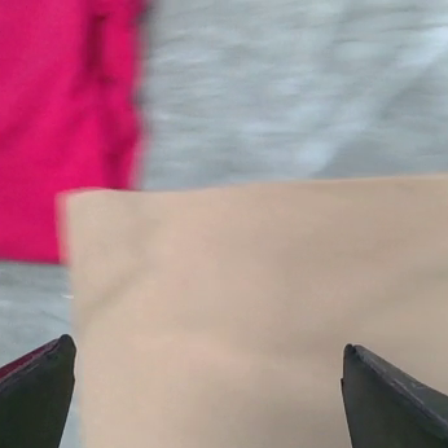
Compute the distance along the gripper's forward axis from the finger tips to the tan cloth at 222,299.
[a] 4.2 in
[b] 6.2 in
a
